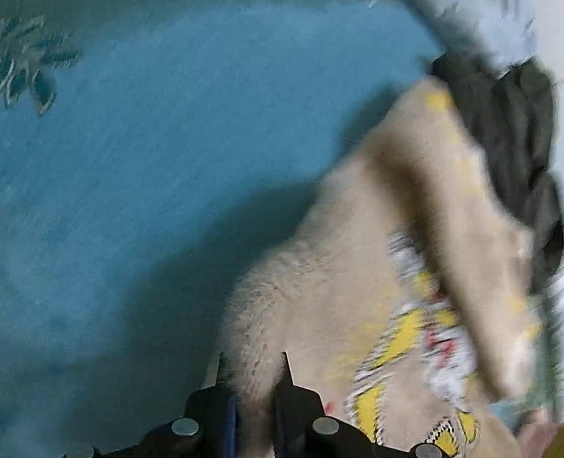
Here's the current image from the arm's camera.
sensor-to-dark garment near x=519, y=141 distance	43 cm.
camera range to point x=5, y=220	12 cm.
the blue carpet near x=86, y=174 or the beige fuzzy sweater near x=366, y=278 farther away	The beige fuzzy sweater.
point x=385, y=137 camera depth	24 cm.
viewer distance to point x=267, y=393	10 cm.
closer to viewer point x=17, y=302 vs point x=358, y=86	Point x=17, y=302.
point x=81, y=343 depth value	13 cm.
